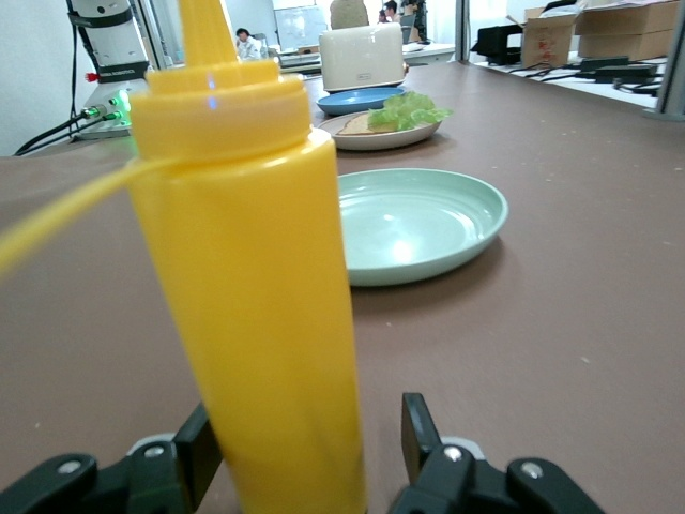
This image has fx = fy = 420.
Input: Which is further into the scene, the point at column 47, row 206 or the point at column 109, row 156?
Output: The point at column 109, row 156.
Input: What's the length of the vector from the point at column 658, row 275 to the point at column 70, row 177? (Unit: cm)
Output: About 76.7cm.
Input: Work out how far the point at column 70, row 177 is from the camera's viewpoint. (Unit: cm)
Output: About 65.8cm.
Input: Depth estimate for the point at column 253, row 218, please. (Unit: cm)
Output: About 8.2cm.
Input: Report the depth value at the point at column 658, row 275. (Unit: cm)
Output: About 25.8cm.
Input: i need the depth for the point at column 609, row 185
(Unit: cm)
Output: About 39.2cm.
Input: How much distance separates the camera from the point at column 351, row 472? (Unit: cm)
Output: About 13.3cm.
